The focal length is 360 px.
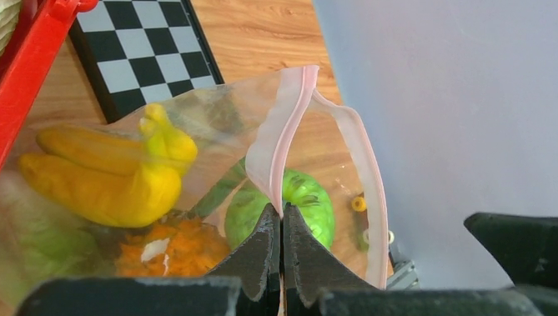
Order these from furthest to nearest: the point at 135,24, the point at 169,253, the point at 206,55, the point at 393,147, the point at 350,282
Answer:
the point at 393,147 → the point at 206,55 → the point at 135,24 → the point at 169,253 → the point at 350,282

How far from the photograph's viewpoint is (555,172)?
56.3cm

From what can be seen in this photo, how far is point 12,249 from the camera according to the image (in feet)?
0.922

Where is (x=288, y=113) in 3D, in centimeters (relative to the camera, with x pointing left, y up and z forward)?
(-0.4, 1.9, 15.5)

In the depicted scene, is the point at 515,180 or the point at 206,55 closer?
the point at 206,55

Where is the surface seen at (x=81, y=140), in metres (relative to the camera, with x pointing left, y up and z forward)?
(0.155, 0.014, 0.285)

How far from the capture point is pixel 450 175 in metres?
0.683

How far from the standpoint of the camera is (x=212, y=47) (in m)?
0.559

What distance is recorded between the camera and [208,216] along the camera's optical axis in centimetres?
23.1

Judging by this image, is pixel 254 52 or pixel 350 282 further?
pixel 254 52

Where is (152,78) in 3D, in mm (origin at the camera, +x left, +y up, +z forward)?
(151, 94, 436)

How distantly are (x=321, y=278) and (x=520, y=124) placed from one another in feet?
2.135

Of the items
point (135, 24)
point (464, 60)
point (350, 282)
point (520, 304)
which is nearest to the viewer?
point (520, 304)

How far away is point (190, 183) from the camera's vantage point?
0.786ft

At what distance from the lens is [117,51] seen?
16.39 inches

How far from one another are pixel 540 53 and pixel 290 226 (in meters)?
0.627

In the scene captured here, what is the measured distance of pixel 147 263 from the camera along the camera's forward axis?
244 millimetres

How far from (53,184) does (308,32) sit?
58.0cm

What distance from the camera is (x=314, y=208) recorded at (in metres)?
0.225

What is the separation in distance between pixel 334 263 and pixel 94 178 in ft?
0.761

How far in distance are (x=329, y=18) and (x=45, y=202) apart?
27.68 inches

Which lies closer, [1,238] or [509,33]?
[1,238]

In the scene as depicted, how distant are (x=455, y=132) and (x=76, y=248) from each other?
63.2 cm
